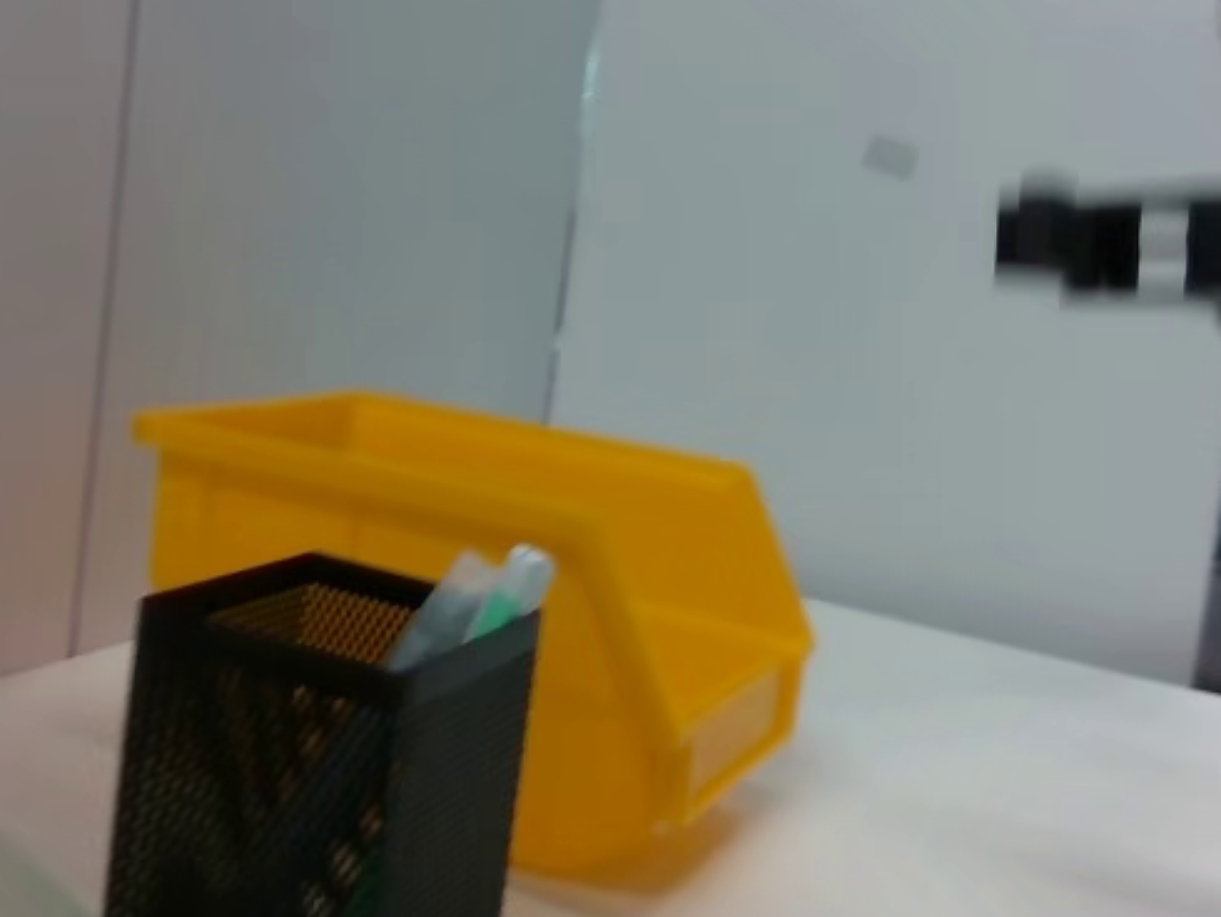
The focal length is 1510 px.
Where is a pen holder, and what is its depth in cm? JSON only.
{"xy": [315, 791], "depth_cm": 33.1}
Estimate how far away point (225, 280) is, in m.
0.692
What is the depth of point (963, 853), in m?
0.548
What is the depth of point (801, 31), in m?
0.921
